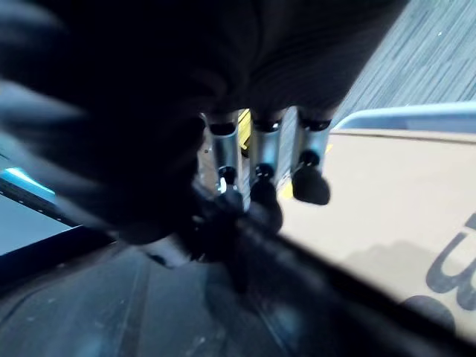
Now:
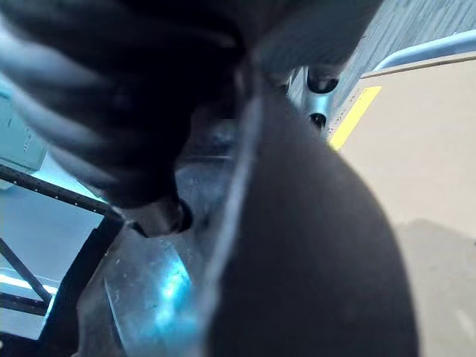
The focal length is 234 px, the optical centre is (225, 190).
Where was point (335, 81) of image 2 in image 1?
on the gripper
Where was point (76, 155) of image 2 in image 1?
on the gripper
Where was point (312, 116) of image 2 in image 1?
on the gripper
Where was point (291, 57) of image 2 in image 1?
on the gripper
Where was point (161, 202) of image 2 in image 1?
on the gripper
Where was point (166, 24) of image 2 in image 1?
on the gripper
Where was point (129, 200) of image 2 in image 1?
on the gripper
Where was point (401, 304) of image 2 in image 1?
on the gripper
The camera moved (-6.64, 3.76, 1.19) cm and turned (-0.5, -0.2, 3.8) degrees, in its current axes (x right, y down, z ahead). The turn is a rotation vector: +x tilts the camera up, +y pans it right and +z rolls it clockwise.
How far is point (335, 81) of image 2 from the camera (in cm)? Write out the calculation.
In image 1: it moves with the camera, so can't triangulate
Depth by eye: about 10.8 cm
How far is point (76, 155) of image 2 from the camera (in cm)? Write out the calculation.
In image 1: it moves with the camera, so can't triangulate
Depth by eye: about 6.3 cm
